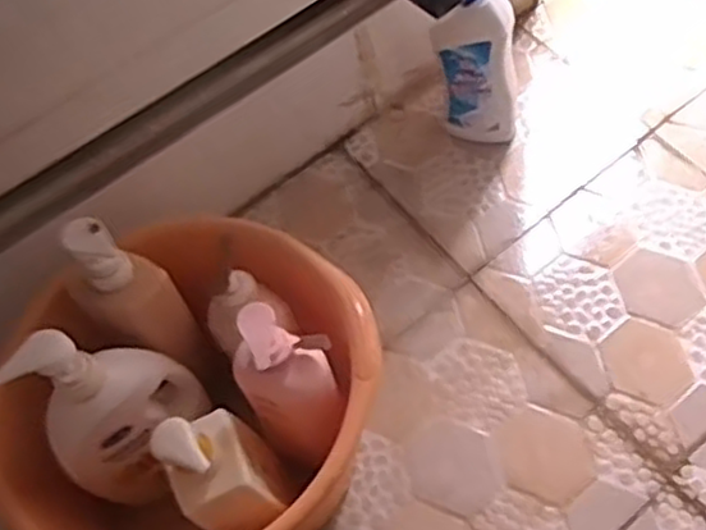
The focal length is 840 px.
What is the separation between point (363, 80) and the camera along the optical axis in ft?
3.510

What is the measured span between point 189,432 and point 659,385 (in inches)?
19.93

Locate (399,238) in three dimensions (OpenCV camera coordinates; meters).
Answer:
(0.057, -0.031, 1.007)

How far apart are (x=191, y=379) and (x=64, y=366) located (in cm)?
16.1

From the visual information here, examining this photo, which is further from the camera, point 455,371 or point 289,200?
point 289,200

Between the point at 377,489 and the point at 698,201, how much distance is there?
499 mm

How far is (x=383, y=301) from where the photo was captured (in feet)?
3.219

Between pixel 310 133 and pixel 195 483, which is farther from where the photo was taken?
pixel 310 133

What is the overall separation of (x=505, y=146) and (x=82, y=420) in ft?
1.943

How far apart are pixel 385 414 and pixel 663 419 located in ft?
0.964

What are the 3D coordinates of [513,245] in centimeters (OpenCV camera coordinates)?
(19.1, -2.4, 98.8)

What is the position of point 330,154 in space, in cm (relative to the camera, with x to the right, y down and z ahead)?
(-2.7, -14.2, 108.6)

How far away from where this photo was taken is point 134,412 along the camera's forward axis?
0.781m

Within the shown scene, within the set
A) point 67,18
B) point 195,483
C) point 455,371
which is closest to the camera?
point 195,483

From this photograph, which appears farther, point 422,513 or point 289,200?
point 289,200

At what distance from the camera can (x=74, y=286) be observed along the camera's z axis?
78.2cm

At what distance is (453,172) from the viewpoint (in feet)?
3.422

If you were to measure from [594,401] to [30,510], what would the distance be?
0.545 meters

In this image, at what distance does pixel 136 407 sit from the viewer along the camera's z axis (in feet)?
2.559

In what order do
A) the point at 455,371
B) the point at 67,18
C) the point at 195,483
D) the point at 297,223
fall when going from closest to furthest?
the point at 195,483, the point at 67,18, the point at 455,371, the point at 297,223

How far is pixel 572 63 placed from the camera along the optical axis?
1.103 metres

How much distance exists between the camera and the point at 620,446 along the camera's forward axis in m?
0.855

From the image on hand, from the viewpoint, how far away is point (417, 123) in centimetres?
108.5
